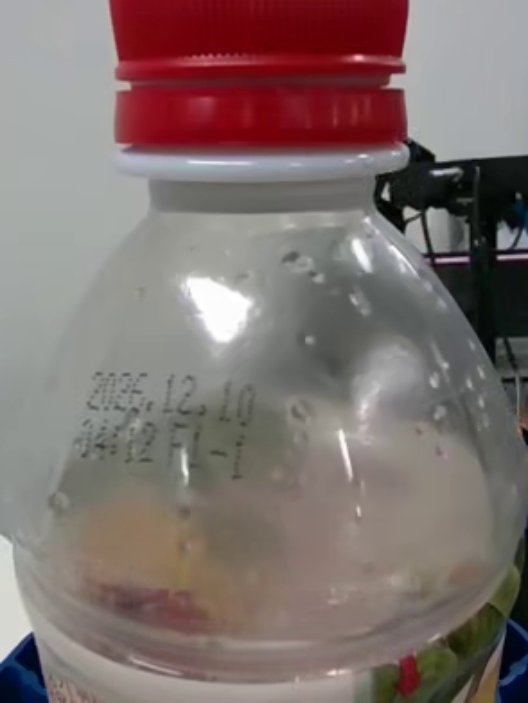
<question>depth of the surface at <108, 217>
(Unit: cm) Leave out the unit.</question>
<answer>158</answer>
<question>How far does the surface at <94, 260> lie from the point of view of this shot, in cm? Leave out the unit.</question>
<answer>157</answer>
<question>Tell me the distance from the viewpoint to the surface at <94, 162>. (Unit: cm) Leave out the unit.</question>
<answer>153</answer>
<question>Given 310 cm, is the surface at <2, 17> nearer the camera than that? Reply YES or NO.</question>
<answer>YES.</answer>
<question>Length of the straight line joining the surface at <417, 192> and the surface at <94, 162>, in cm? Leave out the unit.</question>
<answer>93</answer>
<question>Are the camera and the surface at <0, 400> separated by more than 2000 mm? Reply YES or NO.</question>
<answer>NO.</answer>
